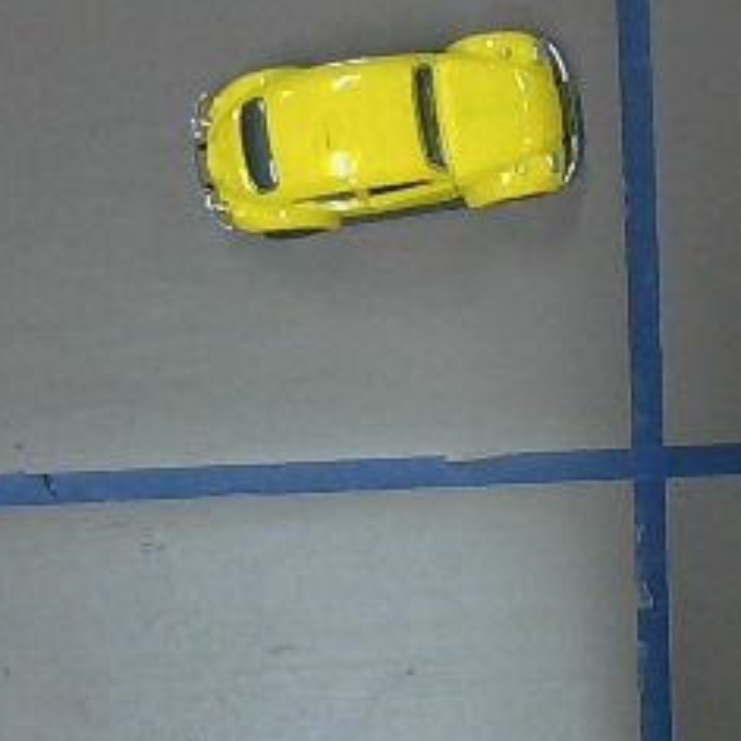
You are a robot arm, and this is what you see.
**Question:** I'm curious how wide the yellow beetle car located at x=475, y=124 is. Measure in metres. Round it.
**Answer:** 0.04

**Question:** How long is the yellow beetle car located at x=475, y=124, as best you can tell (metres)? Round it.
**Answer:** 0.11

